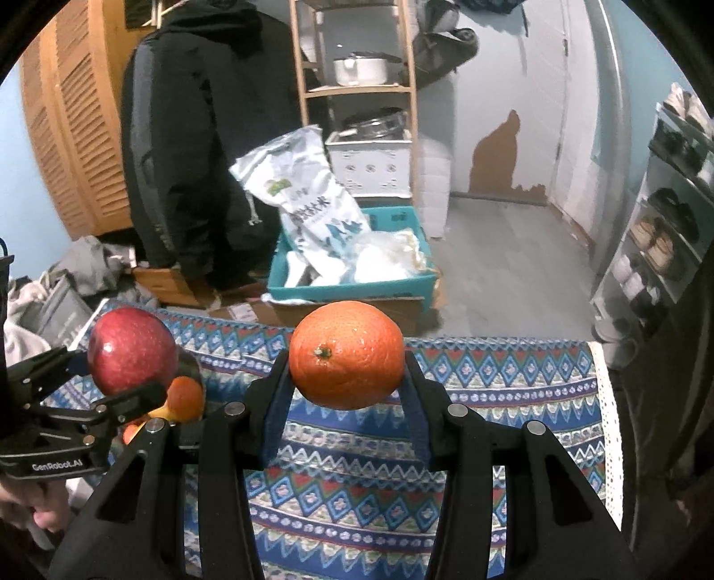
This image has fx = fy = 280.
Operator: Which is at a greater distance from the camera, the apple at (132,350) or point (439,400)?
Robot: The apple at (132,350) is the more distant one.
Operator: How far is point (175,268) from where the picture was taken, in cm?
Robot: Around 86.2 cm.
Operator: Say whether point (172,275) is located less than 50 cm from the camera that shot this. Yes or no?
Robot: no
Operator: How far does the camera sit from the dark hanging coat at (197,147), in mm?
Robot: Roughly 492 mm.
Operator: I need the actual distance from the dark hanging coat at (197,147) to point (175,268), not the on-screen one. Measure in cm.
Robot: I get 52.6 cm.
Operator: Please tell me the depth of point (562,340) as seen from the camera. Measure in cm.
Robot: Its depth is about 34.3 cm.
